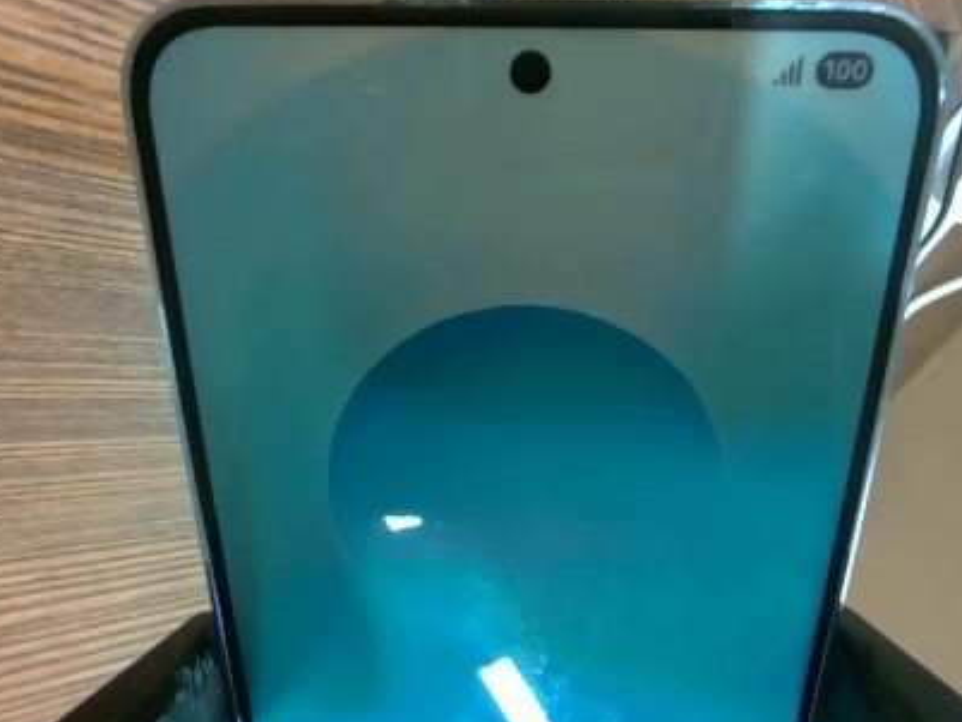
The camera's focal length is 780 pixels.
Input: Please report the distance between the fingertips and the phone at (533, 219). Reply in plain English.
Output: Measured at the fingertips, my distance to the phone at (533, 219) is 0.055m.
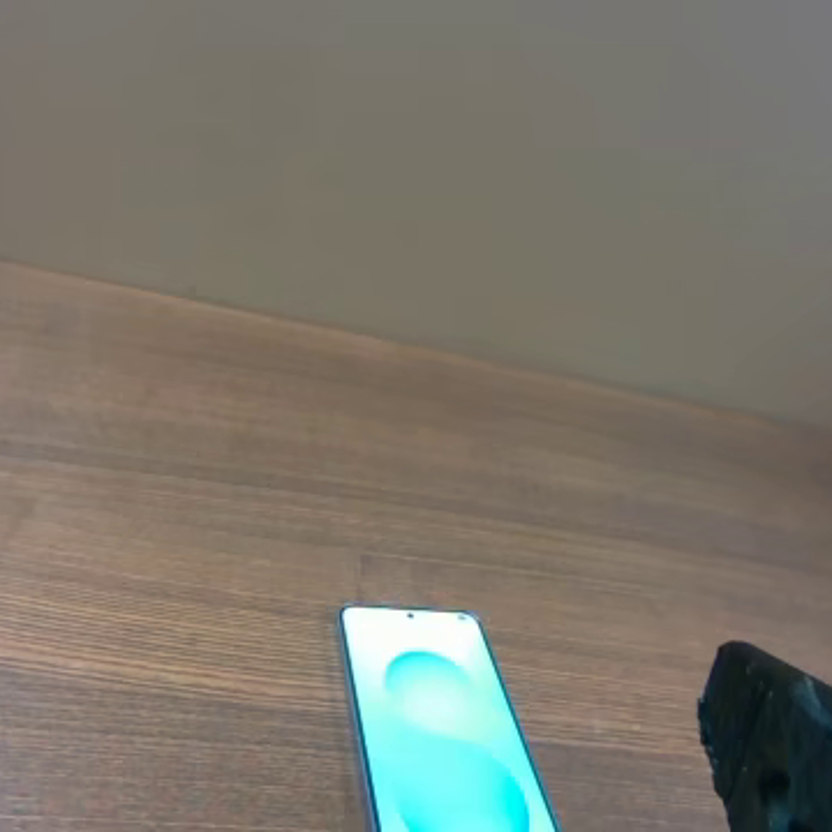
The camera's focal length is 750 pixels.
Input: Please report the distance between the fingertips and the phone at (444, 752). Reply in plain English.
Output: Measured at the fingertips, my distance to the phone at (444, 752) is 0.221m.
